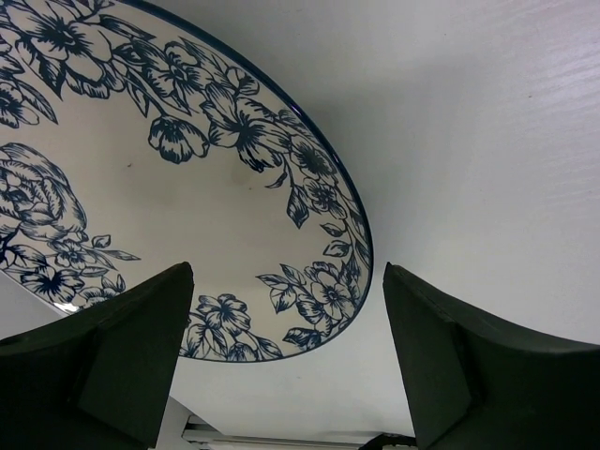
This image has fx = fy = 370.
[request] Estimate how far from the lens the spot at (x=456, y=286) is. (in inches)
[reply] Roughly 7.2 in.
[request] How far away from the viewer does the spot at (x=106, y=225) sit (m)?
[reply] I'd say 0.193 m.
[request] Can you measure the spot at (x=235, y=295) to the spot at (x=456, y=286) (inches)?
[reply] About 4.8 in apart.
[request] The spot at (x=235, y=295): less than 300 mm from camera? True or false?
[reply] true
